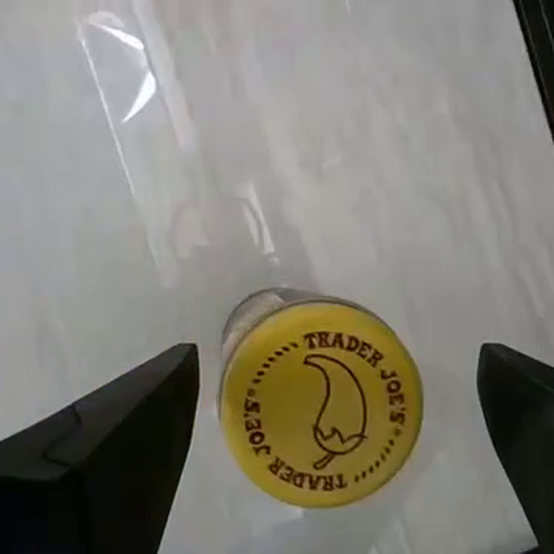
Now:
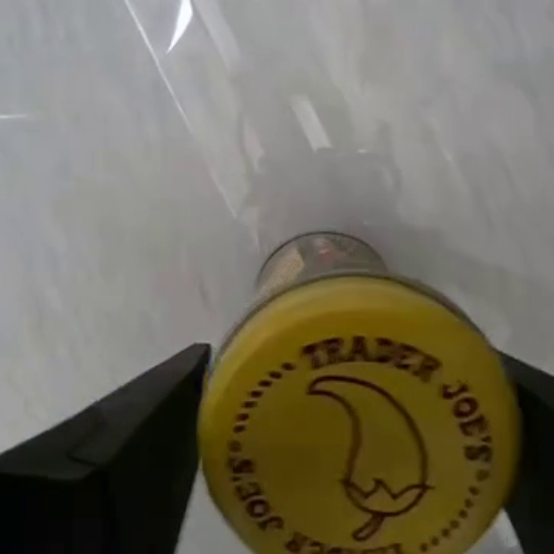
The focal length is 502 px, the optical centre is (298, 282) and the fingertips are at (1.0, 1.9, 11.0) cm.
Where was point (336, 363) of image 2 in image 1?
[323, 347]
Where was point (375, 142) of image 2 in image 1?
[312, 230]
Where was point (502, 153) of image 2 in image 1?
[420, 250]
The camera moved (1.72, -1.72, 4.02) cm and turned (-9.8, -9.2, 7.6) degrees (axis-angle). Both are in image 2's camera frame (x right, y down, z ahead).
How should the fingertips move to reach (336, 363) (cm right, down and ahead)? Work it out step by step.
In image 1: (323, 347)
Lens distortion: small
Corrected for the turn = (323, 347) rotated by (9.8, 9.2, -7.6) degrees = (408, 252)
Disparity in y = 252 - 363 = -111 px
Pixels from centre = 252 - 282 = -30 px
Depth = (focal length · move down - pixels from centre · move ahead) / disparity = (502 · (-1.72) - (-30) · 4.02) / (-111) = (-863.44 - (-120.6)) / (-111) = -742.84 / (-111) = 6.7 cm
Right of the camera = (x - centre x) · depth / focal length = (336 - 298) · 6.7 / 502 = 0.5 cm
Down from the camera = (y - centre y) · depth / focal length = (363 - 282) · 6.7 / 502 = 1.1 cm
Offset = (right, down, depth) - fingertips = (0.5, 1.1, 6.7) - (1.0, 1.9, 11.0) = (-0.5, -0.8, -4.3) cm
Would the fingertips close on that exact spot? no
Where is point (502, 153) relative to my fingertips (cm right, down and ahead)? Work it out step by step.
In image 1: (420, 250)
Lens distortion: small, but there's too little parallax to triangulate reliably
Estimated depth ≈ 17.2 cm
Right of the camera = (x - centre x) · depth / focal length = (502 - 298) · 17.2 / 502 = 7.0 cm
Down from the camera = (y - centre y) · depth / focal length = (153 - 282) · 17.2 / 502 = -4.4 cm
Offset = (right, down, depth) - fingertips = (7.0, -4.4, 17.2) - (1.0, 1.9, 11.0) = (6.0, -6.3, 6.2) cm
Would the fingertips close on that exact spot? no
